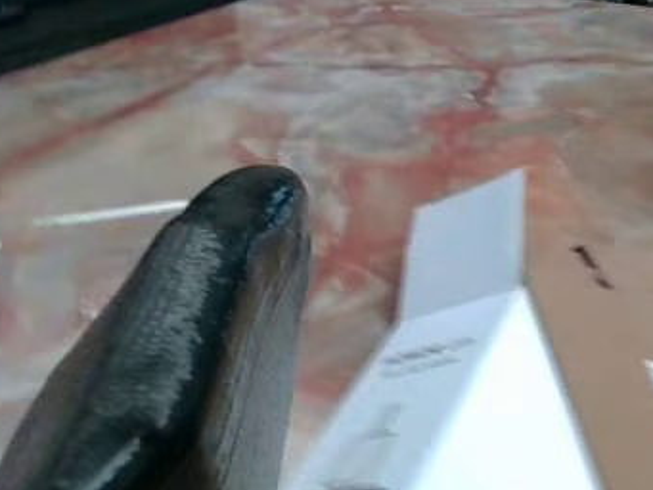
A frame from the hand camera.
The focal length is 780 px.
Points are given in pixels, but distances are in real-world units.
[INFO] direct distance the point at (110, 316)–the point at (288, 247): 2 centimetres
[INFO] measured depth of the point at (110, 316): 7 centimetres
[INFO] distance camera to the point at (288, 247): 8 centimetres
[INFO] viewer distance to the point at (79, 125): 52 centimetres
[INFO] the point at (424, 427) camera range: 20 centimetres
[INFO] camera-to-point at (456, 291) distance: 26 centimetres
